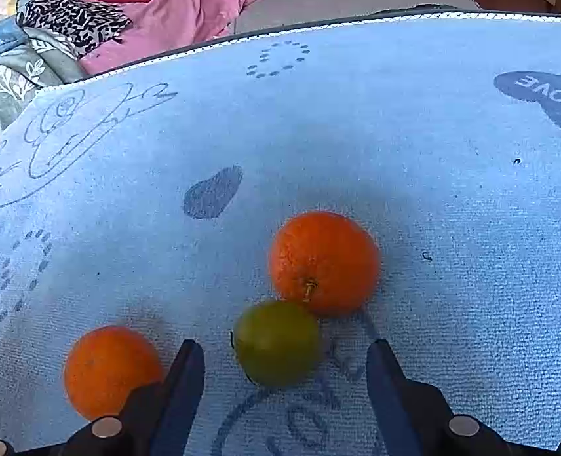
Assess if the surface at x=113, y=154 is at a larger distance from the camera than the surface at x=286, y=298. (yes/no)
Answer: Yes.
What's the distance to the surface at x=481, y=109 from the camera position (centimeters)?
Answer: 21.0 centimetres.
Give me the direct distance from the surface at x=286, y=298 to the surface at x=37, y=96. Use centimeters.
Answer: 47.7 centimetres.
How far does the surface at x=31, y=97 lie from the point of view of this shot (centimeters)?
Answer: 75.9 centimetres.
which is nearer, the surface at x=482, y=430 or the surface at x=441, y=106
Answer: The surface at x=482, y=430.
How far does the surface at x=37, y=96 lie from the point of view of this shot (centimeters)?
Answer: 43.5 centimetres.
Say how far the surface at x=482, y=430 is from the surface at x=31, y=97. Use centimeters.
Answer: 98.3 centimetres.
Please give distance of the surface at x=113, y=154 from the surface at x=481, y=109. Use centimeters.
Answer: 24.1 centimetres.
